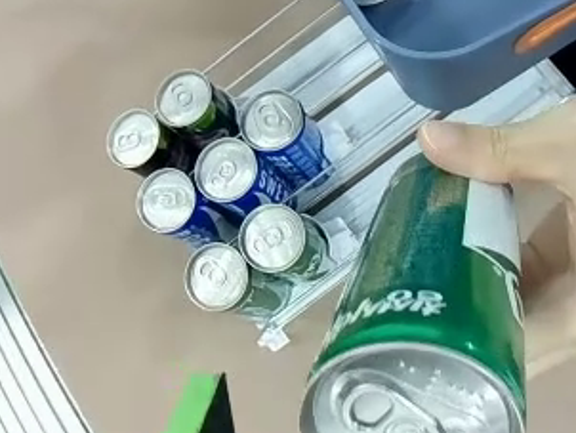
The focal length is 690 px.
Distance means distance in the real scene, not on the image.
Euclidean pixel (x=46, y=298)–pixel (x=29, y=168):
5.9 inches
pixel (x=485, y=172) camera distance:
9.3 inches
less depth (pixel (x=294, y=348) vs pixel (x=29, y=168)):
pixel (x=294, y=348)
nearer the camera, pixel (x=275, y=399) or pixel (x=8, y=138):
pixel (x=275, y=399)
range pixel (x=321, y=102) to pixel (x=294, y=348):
9.5 inches
